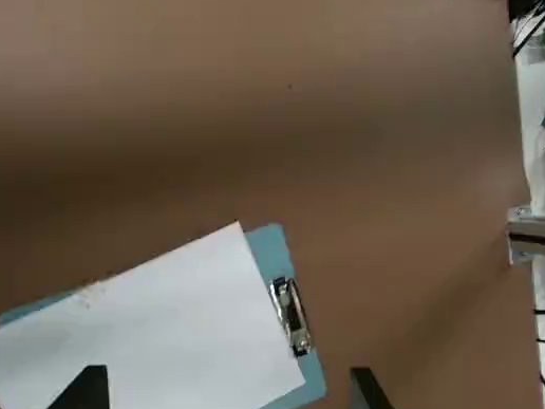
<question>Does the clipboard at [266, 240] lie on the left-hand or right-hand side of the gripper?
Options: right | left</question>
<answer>right</answer>
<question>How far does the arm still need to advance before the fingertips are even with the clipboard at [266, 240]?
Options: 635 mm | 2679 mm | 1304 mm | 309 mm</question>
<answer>309 mm</answer>
